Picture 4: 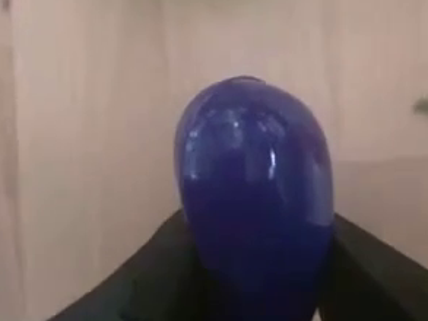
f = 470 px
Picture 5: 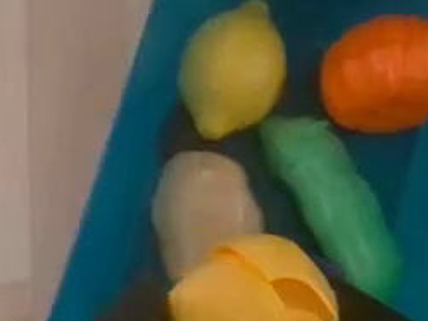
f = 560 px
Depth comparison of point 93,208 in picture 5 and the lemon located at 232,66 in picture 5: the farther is the lemon located at 232,66 in picture 5.
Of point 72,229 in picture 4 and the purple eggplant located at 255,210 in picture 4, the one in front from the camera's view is the purple eggplant located at 255,210 in picture 4.
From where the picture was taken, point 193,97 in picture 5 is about 22.7 centimetres away.
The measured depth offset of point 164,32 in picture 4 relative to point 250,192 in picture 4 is 6.0 centimetres.
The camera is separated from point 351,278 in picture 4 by 8.3 centimetres.
